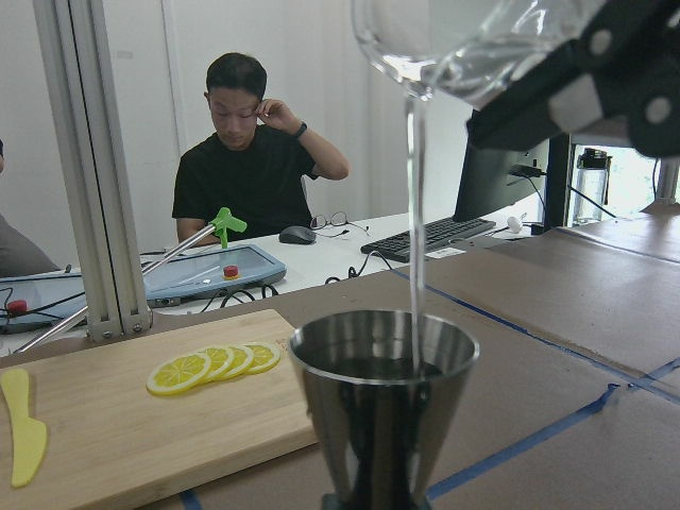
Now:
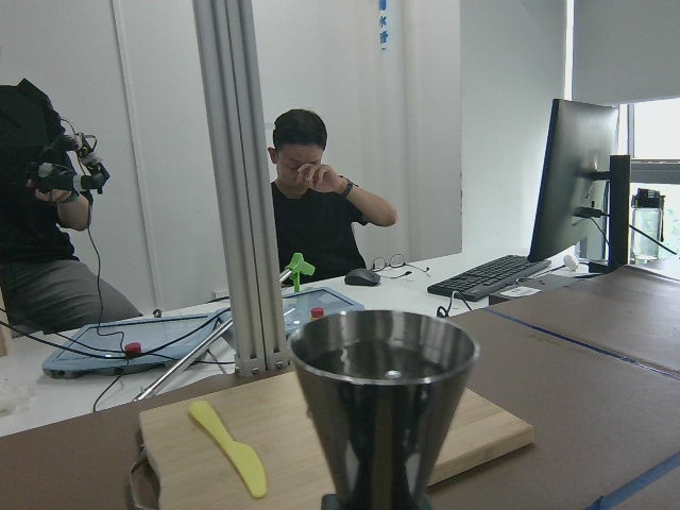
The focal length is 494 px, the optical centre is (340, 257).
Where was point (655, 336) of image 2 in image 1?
[558, 303]
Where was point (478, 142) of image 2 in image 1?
[441, 96]
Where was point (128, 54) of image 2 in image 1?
out of view
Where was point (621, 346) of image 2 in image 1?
[517, 314]
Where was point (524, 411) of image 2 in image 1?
hidden
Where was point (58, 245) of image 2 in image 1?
out of view
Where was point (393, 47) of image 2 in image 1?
out of view
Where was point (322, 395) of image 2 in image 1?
on the gripper
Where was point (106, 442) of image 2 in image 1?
out of view
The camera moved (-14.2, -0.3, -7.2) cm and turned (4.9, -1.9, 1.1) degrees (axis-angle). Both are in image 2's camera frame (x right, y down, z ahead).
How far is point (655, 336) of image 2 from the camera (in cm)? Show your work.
In image 1: (558, 303)
Lens distortion: small
With the camera's turn undone = (558, 303) rotated by (-4.9, 1.9, -1.1) degrees = (582, 343)
Parallax in x = 582 − 655 = -73 px
Pixels from centre = 582 − 340 = 242 px
Depth = (focal length × move right − pixels from centre × move ahead) / parallax = (494 × (-14.2) − 242 × (-7.2)) / (-73) = (-7014.8 − (-1742.4)) / (-73) = -5272.4 / (-73) = 72.2 cm
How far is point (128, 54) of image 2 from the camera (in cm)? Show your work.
In image 1: out of view, so can't triangulate
Depth ≈ 221.2 cm
